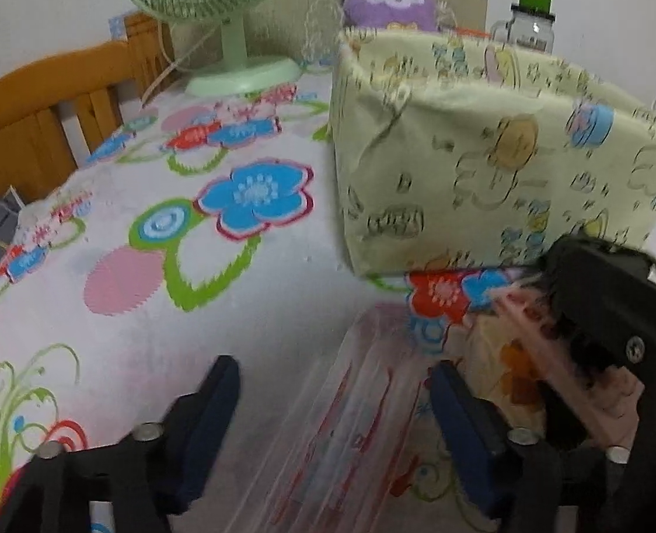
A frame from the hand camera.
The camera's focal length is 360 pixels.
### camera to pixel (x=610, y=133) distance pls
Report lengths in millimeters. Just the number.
114

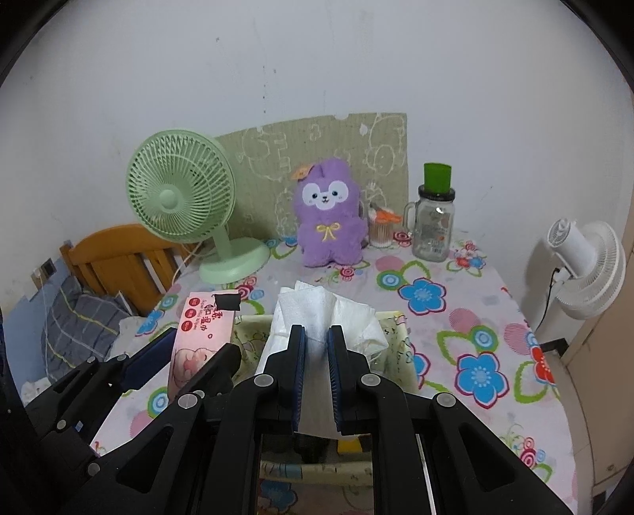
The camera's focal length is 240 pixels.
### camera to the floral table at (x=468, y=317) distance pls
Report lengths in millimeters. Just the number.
316

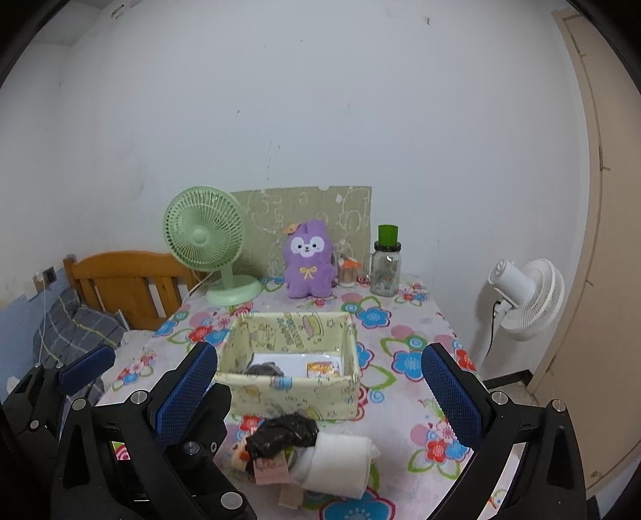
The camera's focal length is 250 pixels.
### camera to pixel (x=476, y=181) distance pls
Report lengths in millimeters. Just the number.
634

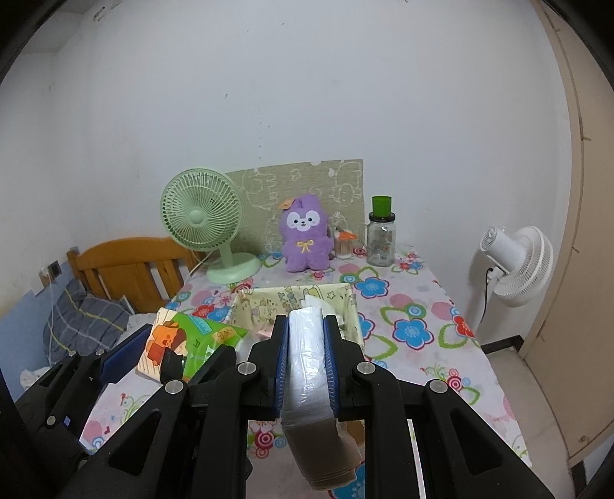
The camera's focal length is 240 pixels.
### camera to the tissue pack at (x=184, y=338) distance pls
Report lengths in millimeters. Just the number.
124

